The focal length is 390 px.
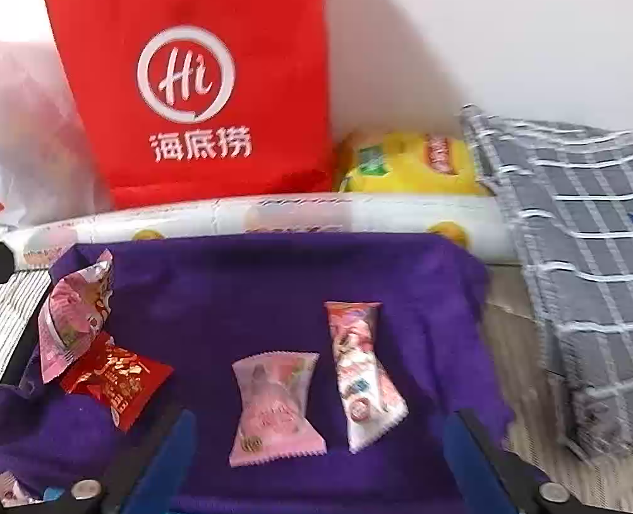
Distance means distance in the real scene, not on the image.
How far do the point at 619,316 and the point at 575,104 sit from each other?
11.20 inches

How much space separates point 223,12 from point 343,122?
0.205 meters

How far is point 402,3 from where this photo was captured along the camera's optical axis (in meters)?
0.324

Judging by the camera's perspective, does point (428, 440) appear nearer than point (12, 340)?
Yes

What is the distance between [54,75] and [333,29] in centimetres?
31.1

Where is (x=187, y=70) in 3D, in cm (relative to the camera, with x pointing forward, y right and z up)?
(27.2, -10.1, 15.1)

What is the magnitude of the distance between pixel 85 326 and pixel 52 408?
78mm

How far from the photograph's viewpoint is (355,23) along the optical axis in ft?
1.125

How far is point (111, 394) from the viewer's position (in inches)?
8.41

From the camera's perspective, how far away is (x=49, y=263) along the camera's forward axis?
33.0 cm

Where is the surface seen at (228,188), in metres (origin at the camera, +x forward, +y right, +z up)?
(0.347, -0.080, 0.064)

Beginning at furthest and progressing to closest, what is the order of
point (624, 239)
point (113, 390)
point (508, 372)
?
point (624, 239) → point (508, 372) → point (113, 390)

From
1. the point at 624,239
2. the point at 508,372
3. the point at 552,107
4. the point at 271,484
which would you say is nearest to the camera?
the point at 271,484

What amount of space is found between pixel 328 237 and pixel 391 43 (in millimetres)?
225

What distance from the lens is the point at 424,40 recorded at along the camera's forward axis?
349mm

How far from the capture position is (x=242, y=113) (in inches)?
11.64

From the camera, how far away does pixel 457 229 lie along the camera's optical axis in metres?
0.294

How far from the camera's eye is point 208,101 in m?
0.290

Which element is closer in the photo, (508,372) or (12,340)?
(508,372)

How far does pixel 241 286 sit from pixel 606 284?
289mm

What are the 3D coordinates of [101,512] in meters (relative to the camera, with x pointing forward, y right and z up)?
(0.057, -0.044, -0.049)

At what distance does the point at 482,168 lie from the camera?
1.156 ft

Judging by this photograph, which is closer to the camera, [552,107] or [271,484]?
[271,484]
